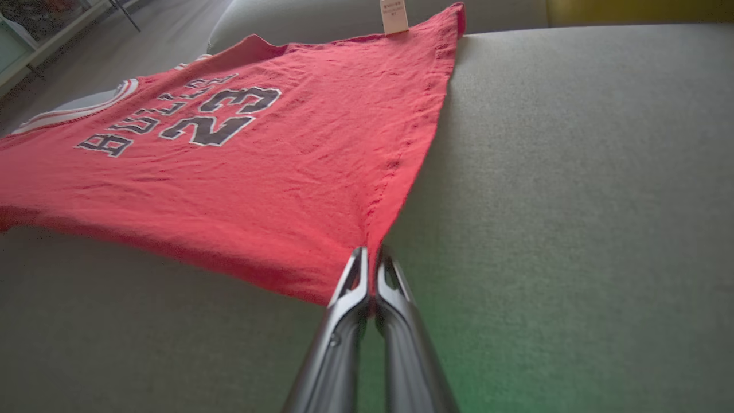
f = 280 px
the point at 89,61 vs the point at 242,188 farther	the point at 89,61
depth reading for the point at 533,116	178 millimeters
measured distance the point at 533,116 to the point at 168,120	284 millimeters
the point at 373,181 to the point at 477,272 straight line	71 millimeters
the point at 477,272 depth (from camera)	133 millimeters
